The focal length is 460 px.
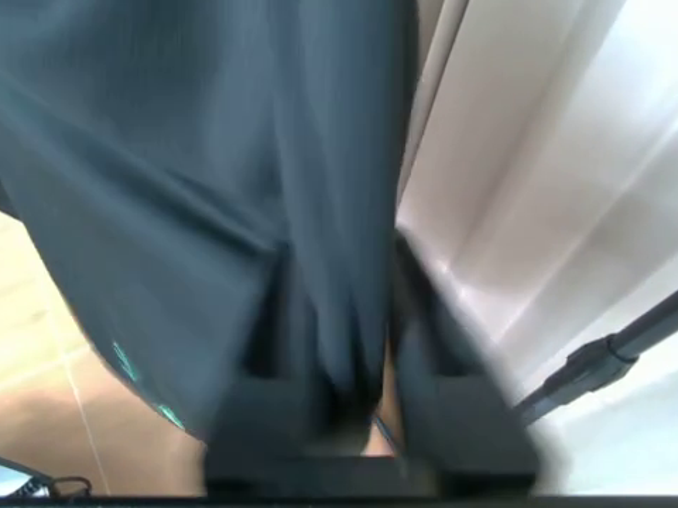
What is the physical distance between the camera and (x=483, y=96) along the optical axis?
710 millimetres

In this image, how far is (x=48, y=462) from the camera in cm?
99.3

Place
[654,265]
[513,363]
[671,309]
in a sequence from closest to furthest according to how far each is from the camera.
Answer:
1. [671,309]
2. [654,265]
3. [513,363]

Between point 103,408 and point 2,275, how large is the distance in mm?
537

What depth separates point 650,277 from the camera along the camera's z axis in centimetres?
64.9

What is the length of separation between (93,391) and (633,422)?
1.18m

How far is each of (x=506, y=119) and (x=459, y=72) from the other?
0.10 m

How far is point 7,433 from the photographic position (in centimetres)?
100.9

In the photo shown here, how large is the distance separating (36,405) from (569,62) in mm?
1298

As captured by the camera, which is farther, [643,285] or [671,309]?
[643,285]

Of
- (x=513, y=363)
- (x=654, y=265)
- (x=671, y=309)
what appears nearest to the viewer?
(x=671, y=309)

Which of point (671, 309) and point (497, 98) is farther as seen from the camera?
point (497, 98)

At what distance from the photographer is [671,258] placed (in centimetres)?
61.3

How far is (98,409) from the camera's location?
1.08m

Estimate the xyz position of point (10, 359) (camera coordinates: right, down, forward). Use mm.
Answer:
(-858, 275, 1112)

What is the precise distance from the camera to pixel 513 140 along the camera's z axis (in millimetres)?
711

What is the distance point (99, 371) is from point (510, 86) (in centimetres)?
112.9

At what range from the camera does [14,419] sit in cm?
103.0

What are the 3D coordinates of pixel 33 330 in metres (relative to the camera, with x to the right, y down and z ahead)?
(-0.834, 0.210, 1.168)

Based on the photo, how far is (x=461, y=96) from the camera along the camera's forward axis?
0.74m

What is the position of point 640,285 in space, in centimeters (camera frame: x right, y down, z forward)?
(42.8, 4.5, 67.0)

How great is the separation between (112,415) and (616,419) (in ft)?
3.60
